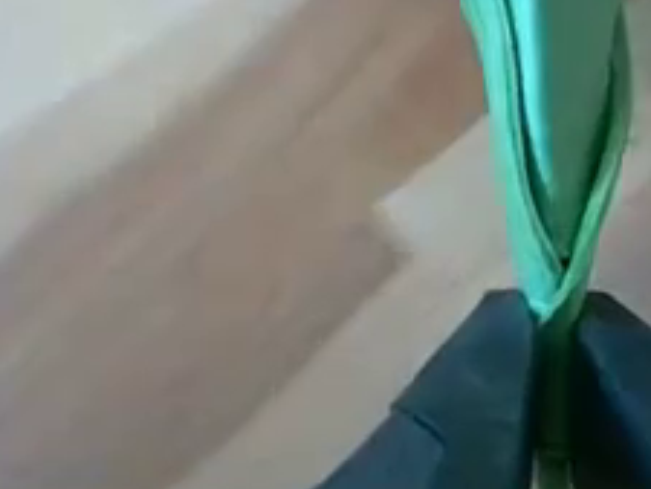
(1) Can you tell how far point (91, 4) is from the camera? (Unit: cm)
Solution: 15.4 cm
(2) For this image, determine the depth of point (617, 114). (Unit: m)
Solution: 0.100 m
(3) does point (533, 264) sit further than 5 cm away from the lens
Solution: yes
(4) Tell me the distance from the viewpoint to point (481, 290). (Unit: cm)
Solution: 14.7 cm
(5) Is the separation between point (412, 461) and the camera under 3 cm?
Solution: no
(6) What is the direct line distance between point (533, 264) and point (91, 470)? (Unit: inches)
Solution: 2.9 in
